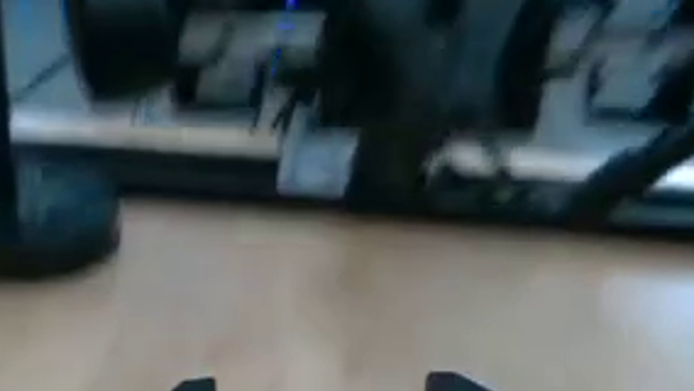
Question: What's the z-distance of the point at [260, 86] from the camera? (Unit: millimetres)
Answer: 294 millimetres

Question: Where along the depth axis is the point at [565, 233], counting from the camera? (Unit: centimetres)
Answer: 59.7 centimetres

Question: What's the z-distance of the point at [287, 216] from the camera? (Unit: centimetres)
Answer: 58.3 centimetres

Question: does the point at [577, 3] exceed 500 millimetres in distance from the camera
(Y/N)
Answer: N

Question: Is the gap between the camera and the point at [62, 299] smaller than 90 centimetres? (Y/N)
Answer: Y

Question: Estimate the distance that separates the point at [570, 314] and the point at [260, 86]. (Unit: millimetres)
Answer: 278 millimetres

